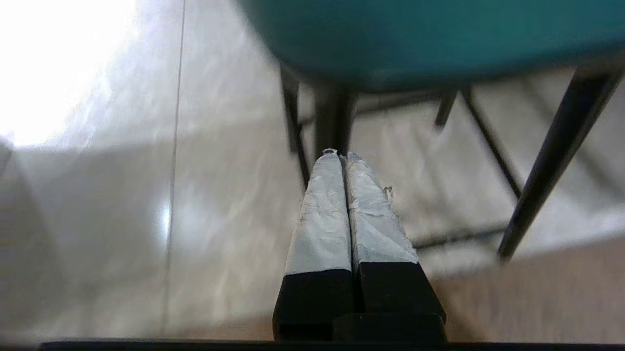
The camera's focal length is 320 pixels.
**Question:** From where the camera sits, does the spot at (89, 113) lie nearer than the spot at (532, 288)?
**Answer:** no

**Question:** Is the spot at (89, 91) further back in the scene than the spot at (482, 299)?
**Answer:** yes

**Question:** Between the spot at (187, 274) and the spot at (403, 78), which is further from where the shot was taken?
**Answer:** the spot at (187, 274)

**Question:** How far does the camera sit from the spot at (91, 179)? Roughly is fine. Say it as you would aloud.
**Answer:** eighty-seven centimetres

**Question:** Determine the distance from the spot at (482, 299) to the spot at (403, 78). Roughly is fine. Say it as you would aloud.
**Answer:** sixty centimetres

